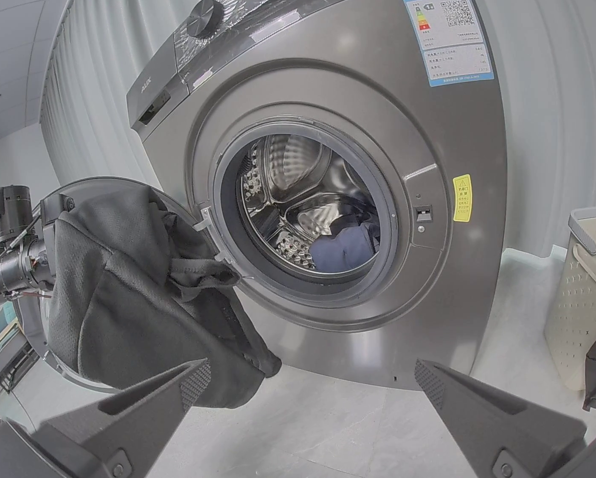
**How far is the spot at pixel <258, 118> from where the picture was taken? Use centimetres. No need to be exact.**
Close to 28cm.

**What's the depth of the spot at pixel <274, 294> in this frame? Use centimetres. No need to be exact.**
Around 46cm.

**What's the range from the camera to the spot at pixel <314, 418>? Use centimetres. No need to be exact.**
Depth: 46cm.

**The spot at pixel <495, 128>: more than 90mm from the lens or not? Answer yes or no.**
Yes

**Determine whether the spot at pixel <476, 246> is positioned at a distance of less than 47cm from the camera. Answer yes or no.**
Yes

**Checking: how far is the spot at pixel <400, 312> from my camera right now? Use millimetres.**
It's about 325mm away.

